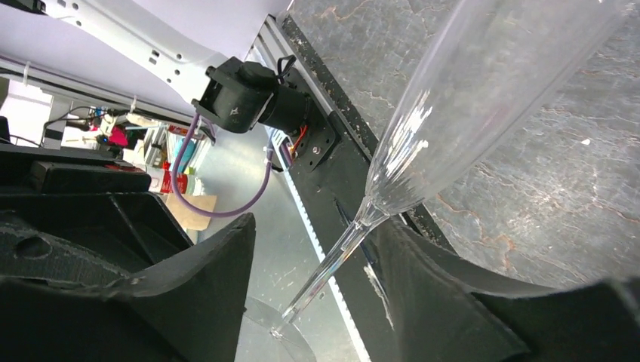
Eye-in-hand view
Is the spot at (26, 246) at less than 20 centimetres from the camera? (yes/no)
yes
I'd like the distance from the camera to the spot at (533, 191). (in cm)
24.3
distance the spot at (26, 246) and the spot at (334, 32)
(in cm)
46.0
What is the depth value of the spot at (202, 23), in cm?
65.1
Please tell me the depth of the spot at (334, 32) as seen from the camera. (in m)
0.481
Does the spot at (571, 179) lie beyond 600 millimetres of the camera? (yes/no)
no
